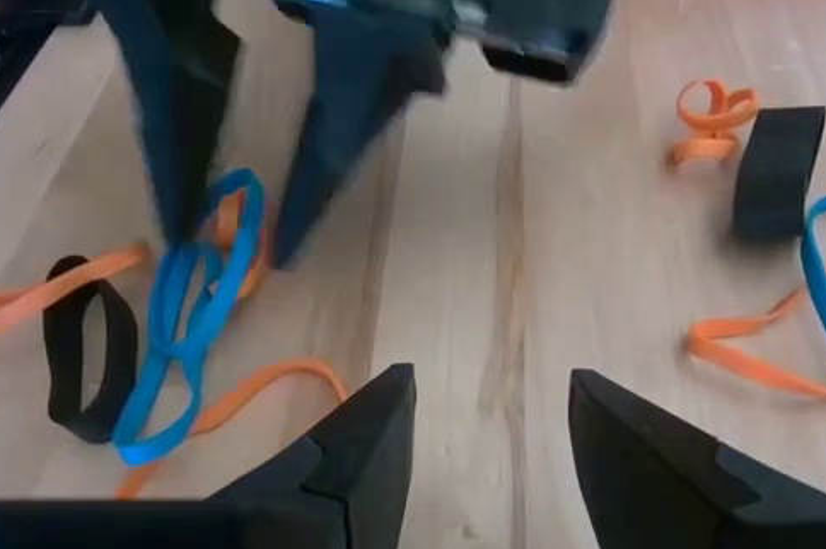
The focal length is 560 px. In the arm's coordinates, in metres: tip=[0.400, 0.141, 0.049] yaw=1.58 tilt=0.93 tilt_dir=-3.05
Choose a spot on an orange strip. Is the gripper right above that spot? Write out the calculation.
Orange strip: at (712, 142)
Going straight down, the gripper lands at: (505, 462)
Gap right in the picture ≈ 0.081 m
Gap up in the picture ≈ 0.110 m
Picture right, in the arm's axes = (cos(yaw), sin(yaw)) = (cos(1.58), sin(1.58)) = (-0.009, 1.000)
Picture up, in the arm's axes = (-sin(yaw), cos(yaw)) = (-1.000, -0.009)
Move = gap right × picture right + gap up × picture up = 0.081 × (-0.009, 1.000) + 0.110 × (-1.000, -0.009) = (-0.111, 0.080) m
Goal = tip + move = (0.400, 0.141) + (-0.111, 0.080) = (0.289, 0.221) m
Distance to move = √((-0.111)² + 0.080²) = 0.137 m
Lined up (within 0.02 m)? 0.137 ≥ 0.02, so no
